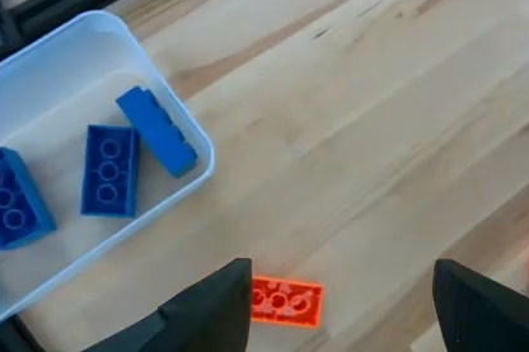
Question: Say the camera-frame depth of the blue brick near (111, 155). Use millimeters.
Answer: 292 millimeters.

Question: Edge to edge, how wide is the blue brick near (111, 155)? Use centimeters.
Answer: 4 centimeters.

